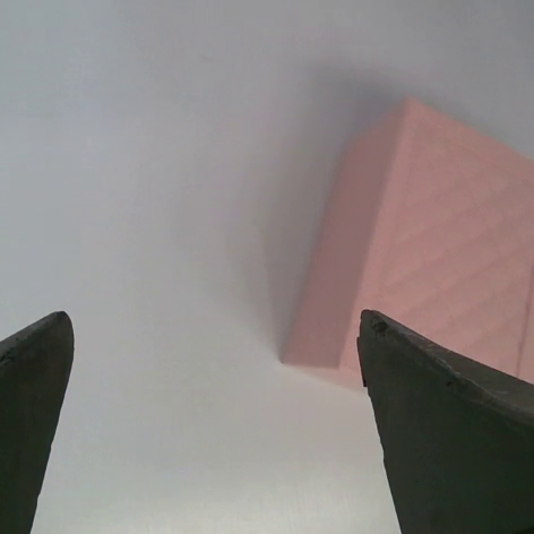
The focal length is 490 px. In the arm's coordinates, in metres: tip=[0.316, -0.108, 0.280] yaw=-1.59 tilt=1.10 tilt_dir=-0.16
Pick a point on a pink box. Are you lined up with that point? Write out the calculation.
Pink box: pixel (438, 244)
Where the gripper would land, going straight down: (131, 347)
Error right in the image ≈ 0.226 m
Error up in the image ≈ 0.076 m
Image right, in the arm's axes = (cos(yaw), sin(yaw)) = (cos(-1.59), sin(-1.59)) = (-0.019, -1.000)
Image up, in the arm's axes = (-sin(yaw), cos(yaw)) = (1.000, -0.019)
Move = error right · image right + error up · image up = 0.226 · (-0.019, -1.000) + 0.076 · (1.000, -0.019) = (0.072, -0.227) m
Goal = tip + move = (0.316, -0.108) + (0.072, -0.227) = (0.388, -0.335) m
Length of the move = √(0.072² + (-0.227)²) = 0.238 m
Lined up (within 0.02 m)? 0.238 ≥ 0.02, so no
